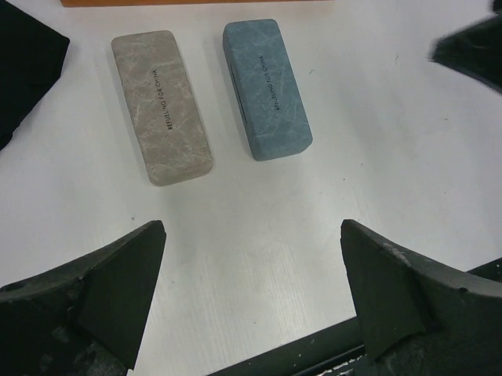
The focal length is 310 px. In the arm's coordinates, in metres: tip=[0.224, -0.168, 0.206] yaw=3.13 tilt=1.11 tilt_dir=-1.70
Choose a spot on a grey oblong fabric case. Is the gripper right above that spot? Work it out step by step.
Grey oblong fabric case: at (158, 90)
Spot straight below the gripper: (212, 242)
Gap right in the image ≈ -0.064 m
Gap up in the image ≈ 0.151 m
Image right, in the arm's axes = (cos(yaw), sin(yaw)) = (cos(3.13), sin(3.13)) = (-1.000, 0.012)
Image up, in the arm's axes = (-sin(yaw), cos(yaw)) = (-0.012, -1.000)
Move = gap right · image right + gap up · image up = -0.064 · (-1.000, 0.012) + 0.151 · (-0.012, -1.000) = (0.062, -0.152) m
New position = tip + move = (0.224, -0.168) + (0.062, -0.152) = (0.286, -0.320) m
Distance to move = √(0.062² + (-0.152)²) = 0.164 m
Lined up (within 0.02 m)? 0.164 ≥ 0.02, so no
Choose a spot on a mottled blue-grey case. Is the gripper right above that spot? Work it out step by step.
Mottled blue-grey case: at (274, 117)
Spot straight below the gripper: (212, 242)
Gap right in the image ≈ 0.060 m
Gap up in the image ≈ 0.134 m
Image right, in the arm's axes = (cos(yaw), sin(yaw)) = (cos(3.13), sin(3.13)) = (-1.000, 0.012)
Image up, in the arm's axes = (-sin(yaw), cos(yaw)) = (-0.012, -1.000)
Move = gap right · image right + gap up · image up = 0.060 · (-1.000, 0.012) + 0.134 · (-0.012, -1.000) = (-0.062, -0.133) m
New position = tip + move = (0.224, -0.168) + (-0.062, -0.133) = (0.162, -0.301) m
Distance to move = √((-0.062)² + (-0.133)²) = 0.147 m
Lined up (within 0.02 m)? 0.147 ≥ 0.02, so no
